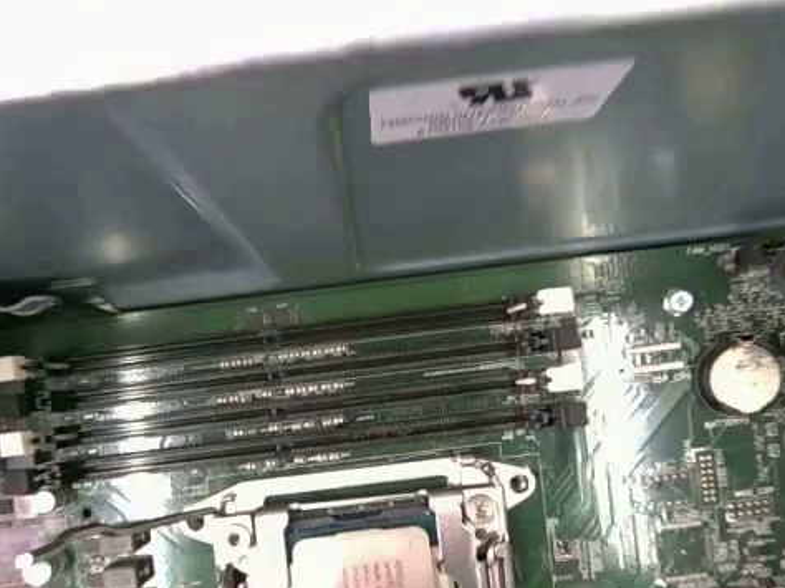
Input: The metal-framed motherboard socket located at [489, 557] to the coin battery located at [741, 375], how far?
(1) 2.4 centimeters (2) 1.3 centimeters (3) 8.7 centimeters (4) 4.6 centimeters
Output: (3)
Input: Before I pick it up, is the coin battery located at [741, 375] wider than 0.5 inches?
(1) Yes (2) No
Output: (1)
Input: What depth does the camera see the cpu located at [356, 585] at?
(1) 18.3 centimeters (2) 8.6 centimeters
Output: (1)
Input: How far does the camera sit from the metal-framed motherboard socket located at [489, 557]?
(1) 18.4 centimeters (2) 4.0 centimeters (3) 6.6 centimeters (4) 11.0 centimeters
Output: (1)
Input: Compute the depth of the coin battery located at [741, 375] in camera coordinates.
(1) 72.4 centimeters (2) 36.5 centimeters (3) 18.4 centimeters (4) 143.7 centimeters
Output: (3)
